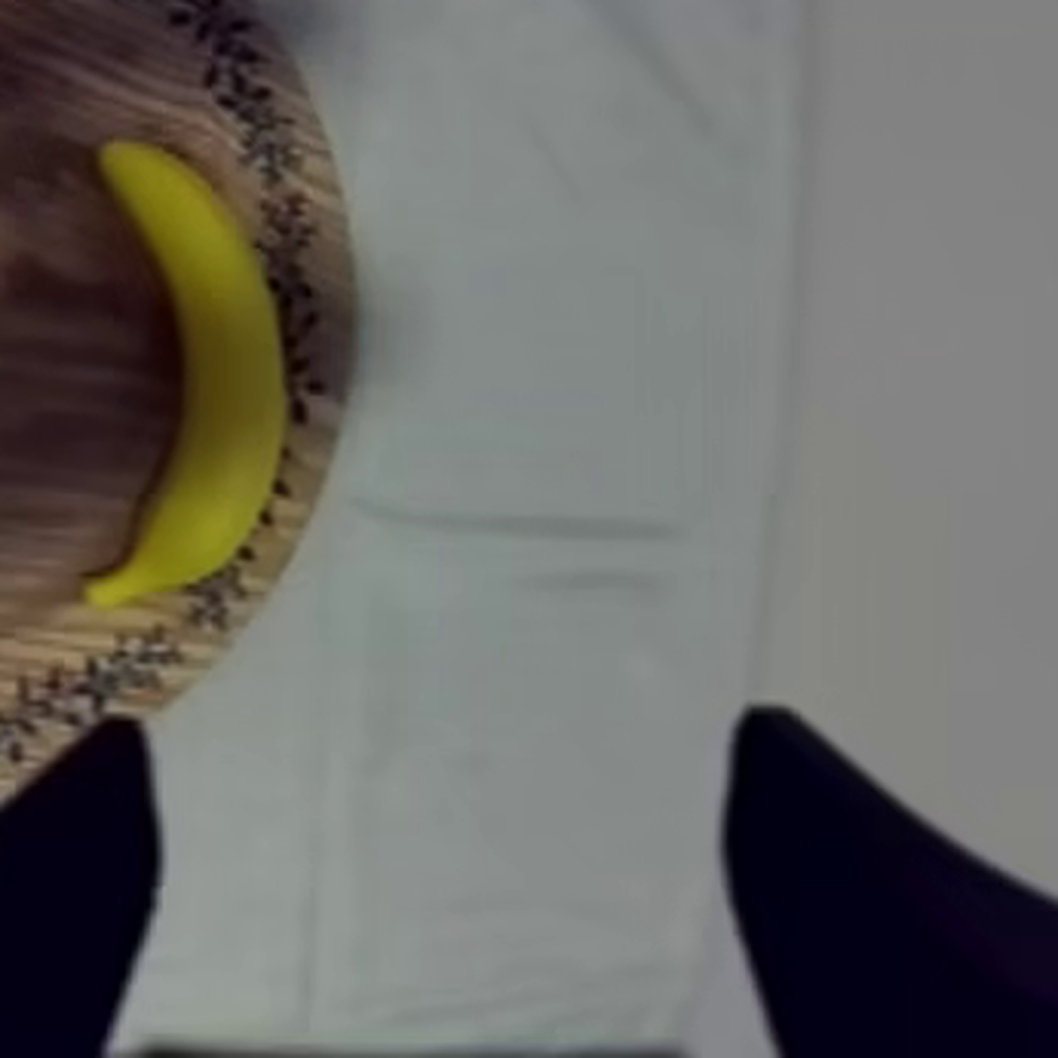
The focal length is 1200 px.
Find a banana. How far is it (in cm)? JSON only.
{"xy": [203, 510], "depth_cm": 35.9}
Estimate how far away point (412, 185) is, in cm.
41.2
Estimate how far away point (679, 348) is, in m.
0.478
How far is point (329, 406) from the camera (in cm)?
39.9
